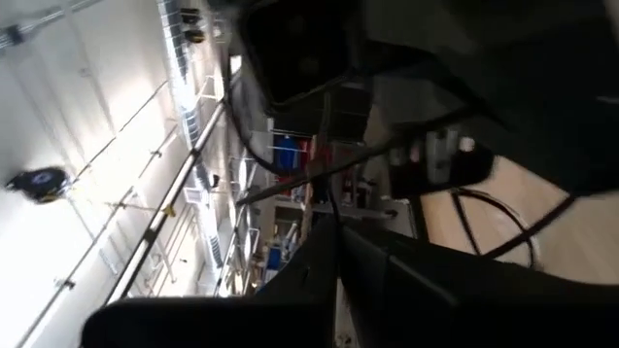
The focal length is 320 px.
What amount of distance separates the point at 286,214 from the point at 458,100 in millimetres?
4426

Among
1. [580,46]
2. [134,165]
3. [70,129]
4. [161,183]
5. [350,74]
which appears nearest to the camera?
[580,46]

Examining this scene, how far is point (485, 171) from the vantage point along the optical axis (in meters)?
0.159

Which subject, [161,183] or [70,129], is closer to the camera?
[70,129]

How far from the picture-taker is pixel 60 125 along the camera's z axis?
103.49 inches

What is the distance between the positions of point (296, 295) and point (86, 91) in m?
3.571

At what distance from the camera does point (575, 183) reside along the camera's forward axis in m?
0.065

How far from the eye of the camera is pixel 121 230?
3.458 metres

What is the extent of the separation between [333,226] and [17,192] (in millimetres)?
3024

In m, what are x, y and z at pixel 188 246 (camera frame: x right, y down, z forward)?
(-1.809, 1.080, 4.673)

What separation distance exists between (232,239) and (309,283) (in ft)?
17.170

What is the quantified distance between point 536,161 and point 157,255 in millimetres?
4518

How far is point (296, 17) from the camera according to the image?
0.413 ft

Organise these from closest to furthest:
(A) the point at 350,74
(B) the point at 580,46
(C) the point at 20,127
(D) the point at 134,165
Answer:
(B) the point at 580,46 < (A) the point at 350,74 < (C) the point at 20,127 < (D) the point at 134,165

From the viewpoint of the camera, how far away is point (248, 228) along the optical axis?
198.23 inches

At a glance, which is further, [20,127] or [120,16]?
[120,16]

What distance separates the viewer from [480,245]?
334 mm

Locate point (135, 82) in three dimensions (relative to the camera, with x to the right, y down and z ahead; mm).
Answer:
(-1939, -1023, 3503)

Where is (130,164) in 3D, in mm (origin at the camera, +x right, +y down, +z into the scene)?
(-2005, -102, 3521)

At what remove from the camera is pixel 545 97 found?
0.203 ft

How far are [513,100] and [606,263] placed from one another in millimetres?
210

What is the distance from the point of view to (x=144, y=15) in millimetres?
3531

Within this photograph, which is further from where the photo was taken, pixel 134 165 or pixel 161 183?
pixel 161 183
